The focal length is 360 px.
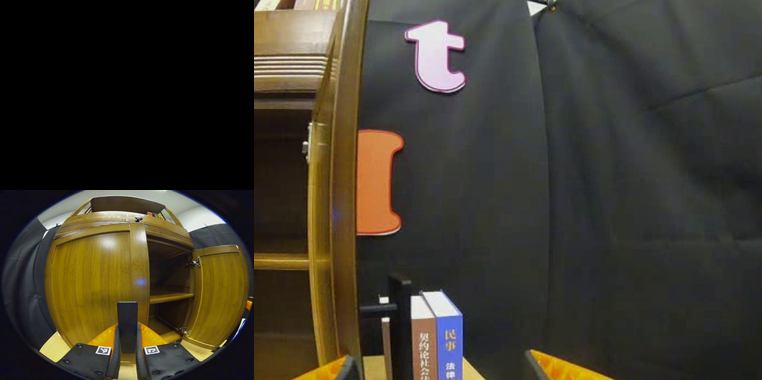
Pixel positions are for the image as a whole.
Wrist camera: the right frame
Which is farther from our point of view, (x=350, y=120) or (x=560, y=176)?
(x=560, y=176)

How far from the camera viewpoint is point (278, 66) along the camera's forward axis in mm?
351

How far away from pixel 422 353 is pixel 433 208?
0.588 m

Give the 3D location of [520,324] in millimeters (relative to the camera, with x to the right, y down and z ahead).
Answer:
(60, 492, 1062)

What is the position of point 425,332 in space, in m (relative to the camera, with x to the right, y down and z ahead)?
(-0.114, 0.245, 0.477)

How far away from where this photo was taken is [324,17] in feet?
1.279

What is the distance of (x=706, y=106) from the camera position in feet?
2.289

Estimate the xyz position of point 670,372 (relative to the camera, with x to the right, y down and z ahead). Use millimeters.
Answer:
(421, 477, 673)

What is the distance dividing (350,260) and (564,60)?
3.804 ft

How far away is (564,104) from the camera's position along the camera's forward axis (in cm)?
112.0

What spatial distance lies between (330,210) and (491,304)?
98.9 cm

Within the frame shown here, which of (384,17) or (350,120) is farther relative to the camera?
(384,17)

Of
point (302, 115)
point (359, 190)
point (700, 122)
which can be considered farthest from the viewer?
point (359, 190)

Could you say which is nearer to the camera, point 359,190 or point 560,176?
point 359,190

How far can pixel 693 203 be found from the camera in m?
0.726

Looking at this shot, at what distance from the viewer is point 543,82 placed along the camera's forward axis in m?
1.213

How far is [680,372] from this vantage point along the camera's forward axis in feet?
2.135

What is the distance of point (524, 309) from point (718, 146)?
78.5 centimetres

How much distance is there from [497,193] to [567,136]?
0.309 m

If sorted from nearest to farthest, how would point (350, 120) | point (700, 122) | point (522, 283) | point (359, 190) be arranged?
1. point (350, 120)
2. point (700, 122)
3. point (359, 190)
4. point (522, 283)

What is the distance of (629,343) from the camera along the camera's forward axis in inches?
31.59

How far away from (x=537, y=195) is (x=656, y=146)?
43.0 cm

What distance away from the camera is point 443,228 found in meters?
1.014
